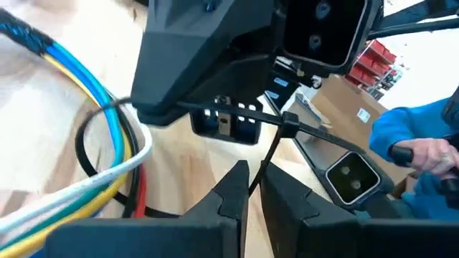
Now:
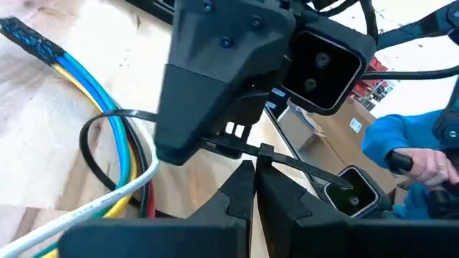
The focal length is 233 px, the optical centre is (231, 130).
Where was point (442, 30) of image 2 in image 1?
[450, 9]
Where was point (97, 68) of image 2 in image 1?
[90, 59]
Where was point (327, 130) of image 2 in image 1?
[334, 121]
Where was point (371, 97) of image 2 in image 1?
[380, 87]
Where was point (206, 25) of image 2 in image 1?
out of view
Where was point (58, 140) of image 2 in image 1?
[48, 127]
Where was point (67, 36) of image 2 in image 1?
[59, 29]
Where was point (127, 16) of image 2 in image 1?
[124, 10]
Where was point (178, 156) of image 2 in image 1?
moved
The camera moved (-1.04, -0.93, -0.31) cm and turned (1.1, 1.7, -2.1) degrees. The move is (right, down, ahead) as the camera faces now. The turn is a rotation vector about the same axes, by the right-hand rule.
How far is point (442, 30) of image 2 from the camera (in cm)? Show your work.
In image 1: (450, 9)
Lens distortion: small
With the camera's turn undone = (450, 9) rotated by (-1.1, -1.7, 2.1) degrees = (439, 25)
Disparity in y = 25 - 30 = -5 px, too small to triangulate
Depth by eye: about 54.4 cm
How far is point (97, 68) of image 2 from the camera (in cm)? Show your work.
In image 1: (90, 59)
Lens distortion: small
With the camera's turn undone = (90, 59) rotated by (-1.1, -1.7, 2.1) degrees = (84, 57)
Disparity in x = 84 - 97 = -13 px
Pixels from centre = 84 - 231 = -147 px
Depth = (focal length * move right - pixels from centre * move ahead) / disparity = (233 * (-1.04) - (-147) * (-0.31)) / (-13) = (-242.32 - 45.57) / (-13) = -287.89 / (-13) = 22.1 cm
